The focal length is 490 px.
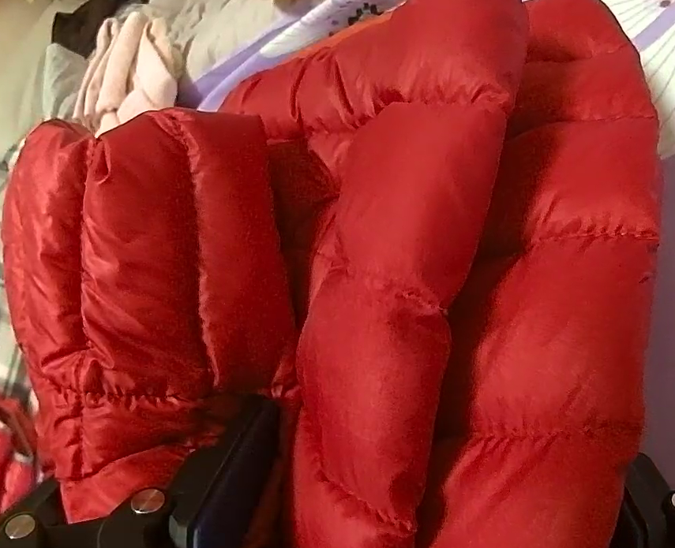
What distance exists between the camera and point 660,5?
16.3cm

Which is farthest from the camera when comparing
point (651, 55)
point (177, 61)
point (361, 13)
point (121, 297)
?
point (177, 61)

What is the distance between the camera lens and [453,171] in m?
0.08

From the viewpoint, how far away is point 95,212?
0.11 metres

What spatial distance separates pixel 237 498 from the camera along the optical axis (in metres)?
0.09

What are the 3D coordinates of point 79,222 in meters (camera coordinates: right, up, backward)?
(-0.068, 0.013, -0.115)

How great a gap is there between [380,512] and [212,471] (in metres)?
0.03

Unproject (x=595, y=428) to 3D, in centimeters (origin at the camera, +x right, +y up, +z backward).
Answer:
(4.0, -2.5, -6.7)

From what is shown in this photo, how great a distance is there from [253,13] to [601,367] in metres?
0.51

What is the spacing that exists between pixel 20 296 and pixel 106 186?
5.6 cm

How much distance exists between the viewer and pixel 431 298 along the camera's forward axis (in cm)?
8.2

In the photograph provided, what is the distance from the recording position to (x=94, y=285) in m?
0.11

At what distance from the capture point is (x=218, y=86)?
1.745 ft

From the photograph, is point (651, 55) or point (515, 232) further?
point (651, 55)

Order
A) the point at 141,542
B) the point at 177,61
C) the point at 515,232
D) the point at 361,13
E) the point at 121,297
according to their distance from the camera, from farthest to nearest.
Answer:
1. the point at 177,61
2. the point at 361,13
3. the point at 121,297
4. the point at 515,232
5. the point at 141,542

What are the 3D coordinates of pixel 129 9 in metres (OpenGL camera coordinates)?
(-0.607, 0.715, -1.126)

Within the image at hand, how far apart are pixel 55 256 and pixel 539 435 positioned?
12.2 centimetres

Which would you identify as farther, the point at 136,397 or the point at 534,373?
the point at 136,397

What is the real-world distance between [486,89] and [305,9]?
379 mm

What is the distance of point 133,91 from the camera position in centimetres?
56.9

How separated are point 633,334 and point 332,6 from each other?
0.39m

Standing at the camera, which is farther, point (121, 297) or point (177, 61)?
point (177, 61)

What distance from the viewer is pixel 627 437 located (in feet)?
0.22
